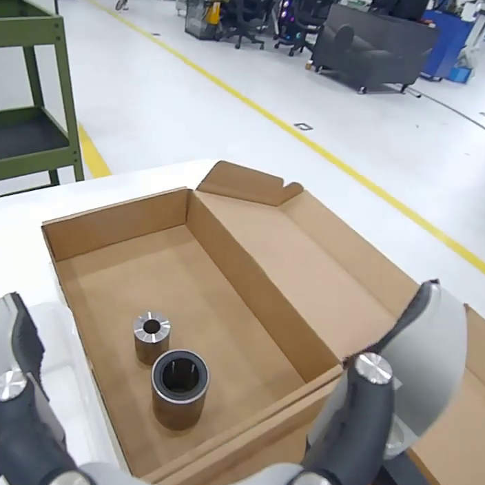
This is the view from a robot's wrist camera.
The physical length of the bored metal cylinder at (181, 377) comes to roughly 7.9 centimetres.
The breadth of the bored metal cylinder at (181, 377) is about 4.6 centimetres.
